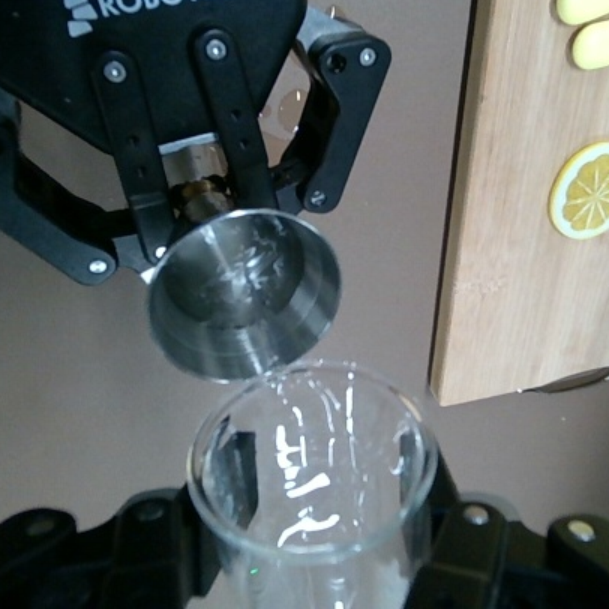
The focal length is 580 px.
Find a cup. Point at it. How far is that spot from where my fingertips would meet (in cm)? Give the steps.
Where the fingertips would meet: at (333, 463), depth ≈ 16.4 cm
Cup: at (312, 467), depth ≈ 15.9 cm
Ahead = object depth - fingertip depth = 15.9 - 16.4 = -0.5 cm
Right of the fingertips ≈ -0.5 cm
Down from the fingertips ≈ -0.1 cm
Distance = √(ahead² + right² + down²) = √((-0.5)² + (-0.5)² + (-0.1)²) = 0.7 cm
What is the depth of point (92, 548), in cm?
10.9
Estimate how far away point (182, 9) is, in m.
0.129
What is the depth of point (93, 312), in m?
0.288
